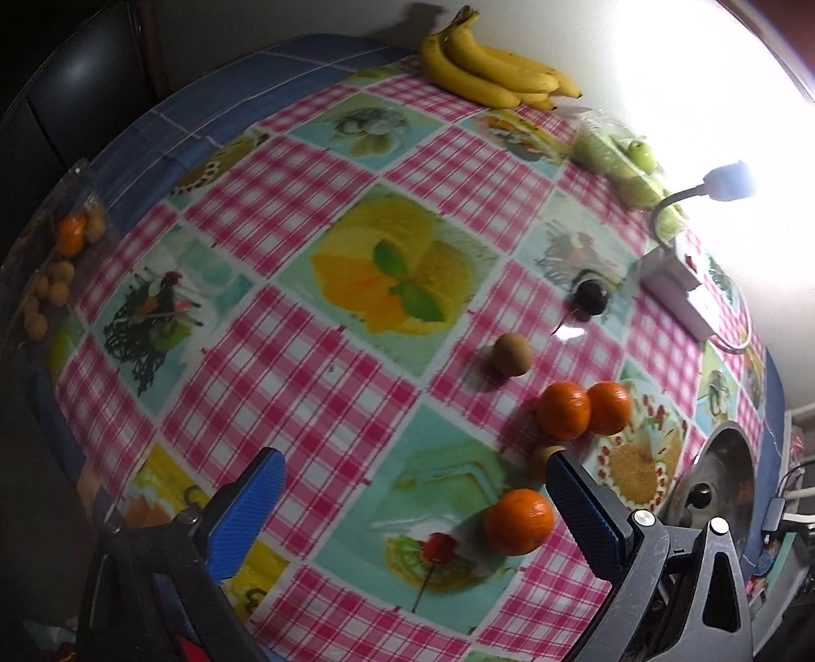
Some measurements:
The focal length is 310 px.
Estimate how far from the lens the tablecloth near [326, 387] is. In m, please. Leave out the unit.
0.171
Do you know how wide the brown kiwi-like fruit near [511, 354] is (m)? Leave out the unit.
0.027
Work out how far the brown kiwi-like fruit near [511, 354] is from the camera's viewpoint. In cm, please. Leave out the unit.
17.3
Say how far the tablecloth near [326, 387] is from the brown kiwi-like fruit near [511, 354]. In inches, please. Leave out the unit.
4.2
